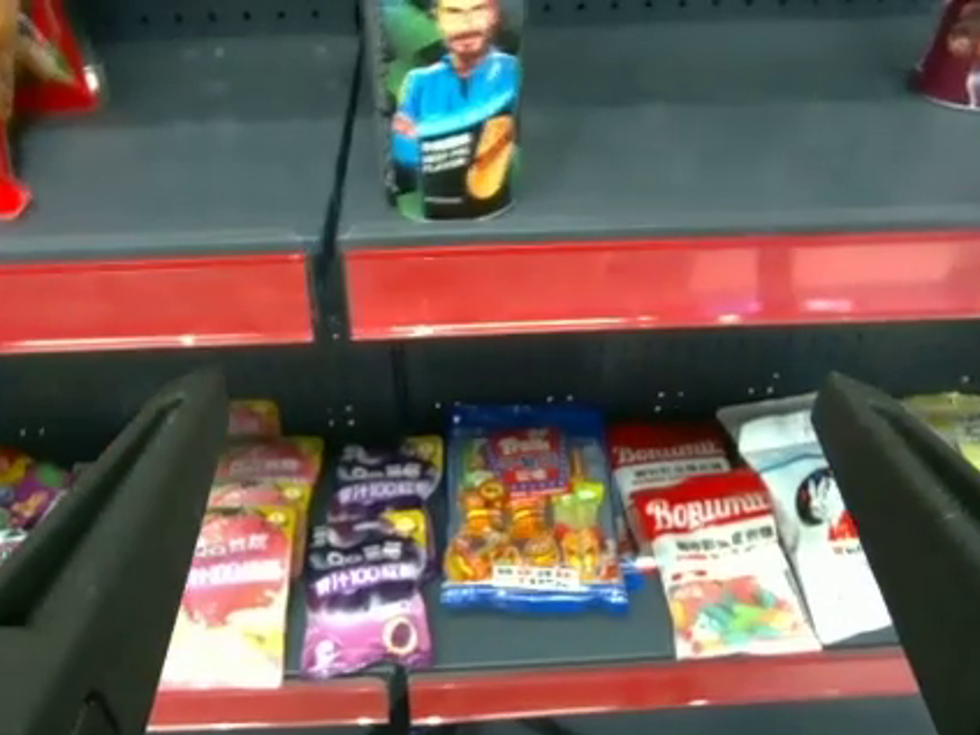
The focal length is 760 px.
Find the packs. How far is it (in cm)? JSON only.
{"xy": [531, 499], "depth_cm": 70.8}
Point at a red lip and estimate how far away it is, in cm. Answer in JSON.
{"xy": [656, 279], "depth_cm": 33.8}
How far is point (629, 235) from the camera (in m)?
0.334
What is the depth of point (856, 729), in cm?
98.4
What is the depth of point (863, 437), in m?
0.111
